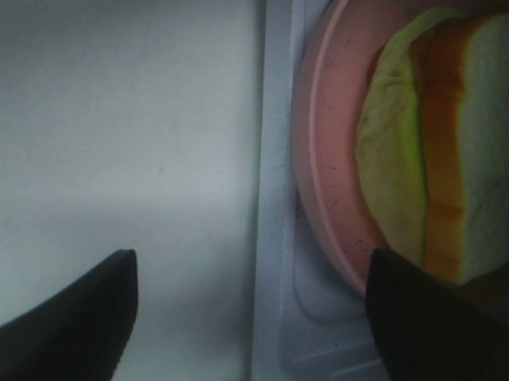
Looking through the camera, the sandwich at 429,159 is about 0.193 meters away.
From the fingertips, the distance to the plate at 334,159 comes to 0.100 meters.
To center the sandwich at 429,159 on the tool axis, the gripper moves 0.086 meters to the right and 0.010 meters up.
